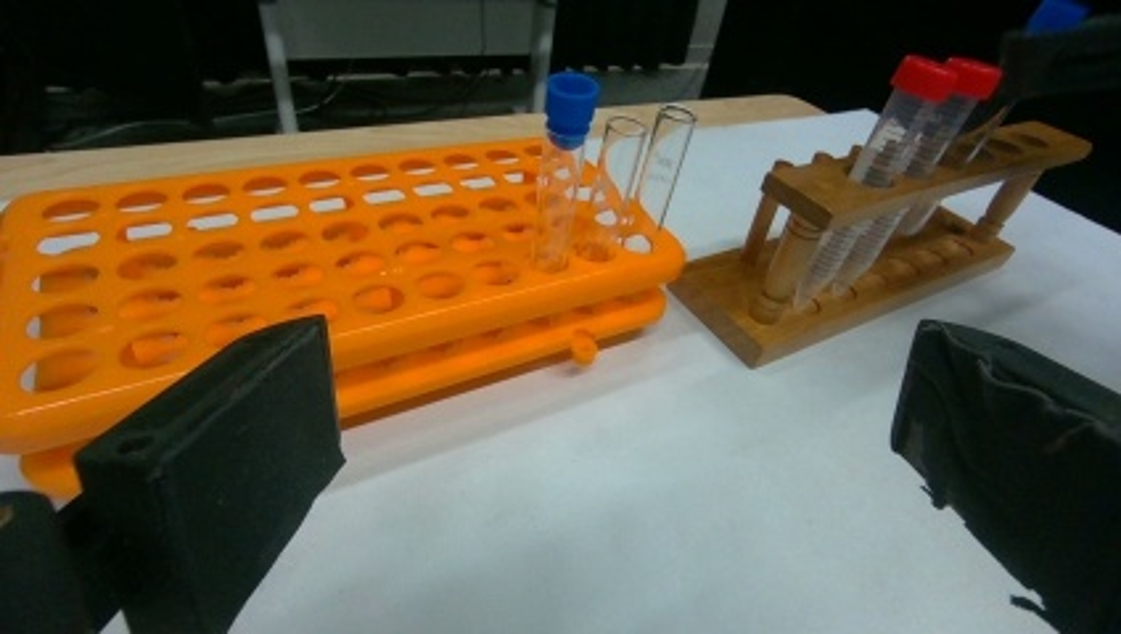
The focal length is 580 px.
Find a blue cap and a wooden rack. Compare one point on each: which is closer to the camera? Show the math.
Blue cap: pixel (575, 88), depth ≈ 18.2 cm
Wooden rack: pixel (736, 283), depth ≈ 29.7 cm
Depths: 18.2 < 29.7
Answer: blue cap
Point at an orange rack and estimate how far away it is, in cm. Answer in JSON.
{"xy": [154, 268], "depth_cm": 20.7}
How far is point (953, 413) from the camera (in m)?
0.073
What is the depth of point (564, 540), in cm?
19.5
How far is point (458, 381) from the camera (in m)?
0.223
